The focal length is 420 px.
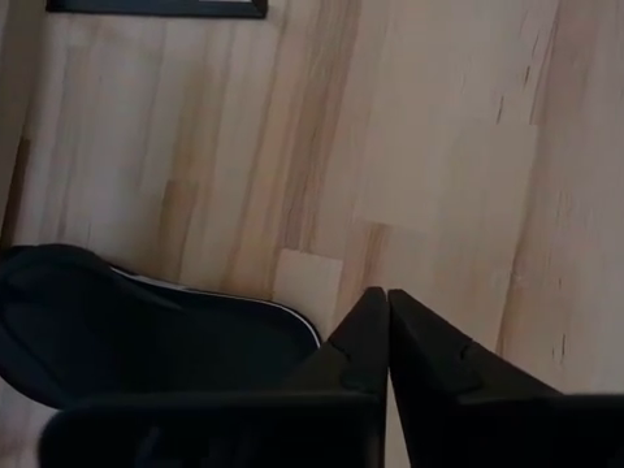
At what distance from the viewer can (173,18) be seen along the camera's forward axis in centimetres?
31.7

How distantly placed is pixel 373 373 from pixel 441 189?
0.19m

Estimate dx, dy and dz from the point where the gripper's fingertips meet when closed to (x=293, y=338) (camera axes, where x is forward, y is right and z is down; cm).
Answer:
(13.8, -3.0, 4.1)

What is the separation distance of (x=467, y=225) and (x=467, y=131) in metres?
0.05

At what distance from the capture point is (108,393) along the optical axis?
0.29 metres

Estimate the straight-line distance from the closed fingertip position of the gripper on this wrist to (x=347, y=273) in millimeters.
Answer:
145

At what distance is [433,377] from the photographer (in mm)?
64

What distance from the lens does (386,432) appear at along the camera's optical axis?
0.24 metres

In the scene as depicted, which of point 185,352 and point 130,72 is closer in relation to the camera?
point 185,352

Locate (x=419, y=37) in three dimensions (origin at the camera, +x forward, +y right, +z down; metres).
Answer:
(0.245, 0.064, -0.117)

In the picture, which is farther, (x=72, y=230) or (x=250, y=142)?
(x=72, y=230)

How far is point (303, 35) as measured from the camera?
0.28 meters

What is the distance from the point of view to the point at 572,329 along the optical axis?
0.20 metres

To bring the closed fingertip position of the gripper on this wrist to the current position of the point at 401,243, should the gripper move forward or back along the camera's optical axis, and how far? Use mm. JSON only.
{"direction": "forward", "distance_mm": 133}

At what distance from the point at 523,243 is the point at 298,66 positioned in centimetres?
17.6

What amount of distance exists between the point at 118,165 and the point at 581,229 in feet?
1.02

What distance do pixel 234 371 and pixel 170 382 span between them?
4.7 cm

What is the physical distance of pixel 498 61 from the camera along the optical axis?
0.23 meters

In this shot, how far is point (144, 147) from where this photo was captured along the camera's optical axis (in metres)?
0.32

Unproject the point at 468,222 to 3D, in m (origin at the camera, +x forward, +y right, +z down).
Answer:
(0.228, 0.087, -0.006)

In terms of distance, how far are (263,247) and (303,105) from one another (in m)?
0.10

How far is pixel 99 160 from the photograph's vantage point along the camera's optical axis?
0.33m

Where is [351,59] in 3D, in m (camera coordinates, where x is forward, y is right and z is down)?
(0.261, 0.025, -0.109)

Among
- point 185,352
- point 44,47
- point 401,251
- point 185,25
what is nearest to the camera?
point 401,251

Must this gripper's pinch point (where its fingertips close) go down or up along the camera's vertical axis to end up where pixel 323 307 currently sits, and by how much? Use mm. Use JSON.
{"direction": "down", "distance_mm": 25}

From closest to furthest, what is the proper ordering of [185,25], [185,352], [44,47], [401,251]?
[401,251] < [185,352] < [185,25] < [44,47]

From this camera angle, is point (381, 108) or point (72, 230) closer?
point (381, 108)
